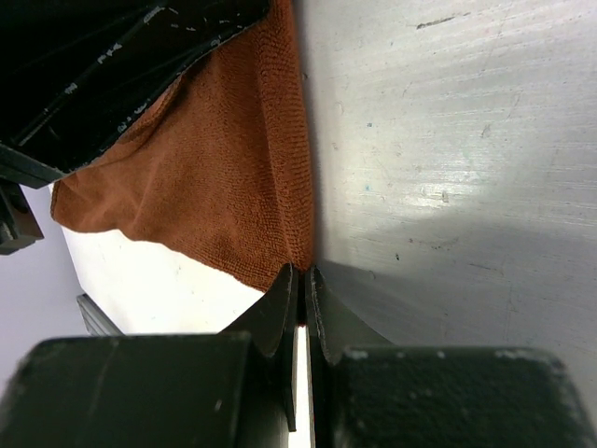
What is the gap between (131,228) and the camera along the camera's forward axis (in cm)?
25.6

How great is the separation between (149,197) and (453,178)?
17.4cm

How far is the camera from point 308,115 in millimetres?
129

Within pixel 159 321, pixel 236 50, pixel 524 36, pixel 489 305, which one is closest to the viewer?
pixel 524 36

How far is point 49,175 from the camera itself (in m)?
0.100

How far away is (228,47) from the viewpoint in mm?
136

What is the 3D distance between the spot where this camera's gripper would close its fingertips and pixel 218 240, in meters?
0.055

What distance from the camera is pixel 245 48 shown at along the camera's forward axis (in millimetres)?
134

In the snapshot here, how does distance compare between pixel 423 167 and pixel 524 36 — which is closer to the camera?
pixel 524 36

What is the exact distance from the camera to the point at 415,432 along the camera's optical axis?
2.9 cm

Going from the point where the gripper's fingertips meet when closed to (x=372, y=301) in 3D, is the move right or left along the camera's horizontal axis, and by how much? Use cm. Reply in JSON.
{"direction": "right", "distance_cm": 2.5}

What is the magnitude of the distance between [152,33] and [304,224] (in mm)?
77

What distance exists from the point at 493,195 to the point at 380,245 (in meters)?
0.041

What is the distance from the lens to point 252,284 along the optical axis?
0.565 ft

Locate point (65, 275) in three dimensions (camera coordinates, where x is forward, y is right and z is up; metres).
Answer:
(0.679, -0.449, -0.086)

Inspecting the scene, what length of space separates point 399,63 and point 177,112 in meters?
0.119

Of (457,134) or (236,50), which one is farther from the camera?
(236,50)

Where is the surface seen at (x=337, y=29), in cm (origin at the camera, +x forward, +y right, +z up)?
(11.1, 1.0, 6.1)

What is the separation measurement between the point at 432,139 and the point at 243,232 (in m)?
0.092

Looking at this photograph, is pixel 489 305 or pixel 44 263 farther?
pixel 44 263

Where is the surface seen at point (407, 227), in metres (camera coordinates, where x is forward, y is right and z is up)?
(0.113, 0.031, 0.001)

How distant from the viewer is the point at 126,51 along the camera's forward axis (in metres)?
0.094

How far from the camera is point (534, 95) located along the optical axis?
0.260 ft

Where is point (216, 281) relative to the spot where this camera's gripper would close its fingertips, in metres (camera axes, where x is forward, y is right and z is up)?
(0.074, -0.053, -0.013)

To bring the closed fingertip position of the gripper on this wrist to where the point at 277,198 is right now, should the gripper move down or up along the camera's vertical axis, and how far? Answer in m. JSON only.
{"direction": "up", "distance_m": 0.030}

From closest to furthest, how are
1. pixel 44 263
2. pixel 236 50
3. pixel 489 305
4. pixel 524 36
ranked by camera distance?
pixel 524 36 → pixel 489 305 → pixel 236 50 → pixel 44 263

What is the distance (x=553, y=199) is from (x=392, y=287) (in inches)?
2.20
